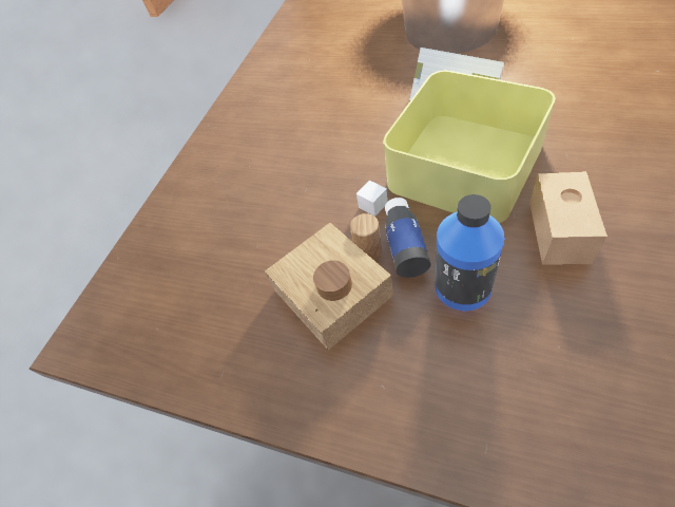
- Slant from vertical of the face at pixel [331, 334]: 0°
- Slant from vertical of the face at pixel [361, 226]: 90°
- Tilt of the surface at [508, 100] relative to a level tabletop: 90°
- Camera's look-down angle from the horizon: 54°
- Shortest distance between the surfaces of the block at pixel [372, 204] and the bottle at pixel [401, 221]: 0.6 inches
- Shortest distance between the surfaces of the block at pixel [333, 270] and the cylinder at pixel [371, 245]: 0.2 inches
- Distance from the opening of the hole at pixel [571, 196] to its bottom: 0.3 inches
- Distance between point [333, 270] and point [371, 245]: 2.9 inches
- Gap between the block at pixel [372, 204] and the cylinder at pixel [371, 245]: 1.7 inches
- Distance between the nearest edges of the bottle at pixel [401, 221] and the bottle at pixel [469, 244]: 0.3 inches
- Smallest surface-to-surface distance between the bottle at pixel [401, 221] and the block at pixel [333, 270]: 0.7 inches
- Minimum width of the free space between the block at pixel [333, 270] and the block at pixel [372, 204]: 2.6 inches
